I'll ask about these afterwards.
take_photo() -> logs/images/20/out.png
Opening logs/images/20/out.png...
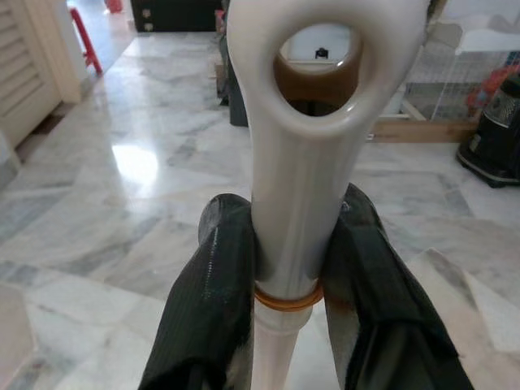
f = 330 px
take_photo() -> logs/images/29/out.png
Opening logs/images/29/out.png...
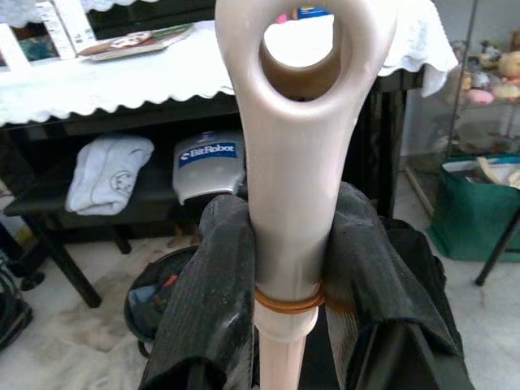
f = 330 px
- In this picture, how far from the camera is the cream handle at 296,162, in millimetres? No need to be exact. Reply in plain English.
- 65 mm.
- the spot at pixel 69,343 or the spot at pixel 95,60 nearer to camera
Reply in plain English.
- The spot at pixel 95,60.
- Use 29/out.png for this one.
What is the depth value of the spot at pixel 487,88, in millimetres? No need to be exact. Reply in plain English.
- I'd say 992 mm.
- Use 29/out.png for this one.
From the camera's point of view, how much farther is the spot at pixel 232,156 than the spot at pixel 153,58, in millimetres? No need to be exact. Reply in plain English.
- The gap is 126 mm.
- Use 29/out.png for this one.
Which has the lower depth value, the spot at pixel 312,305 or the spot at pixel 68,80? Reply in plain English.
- Looks like the spot at pixel 312,305.
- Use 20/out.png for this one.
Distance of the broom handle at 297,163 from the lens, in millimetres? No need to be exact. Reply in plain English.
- 62 mm.
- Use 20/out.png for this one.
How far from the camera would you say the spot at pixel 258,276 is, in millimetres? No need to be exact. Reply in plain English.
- Roughly 90 mm from the viewpoint.
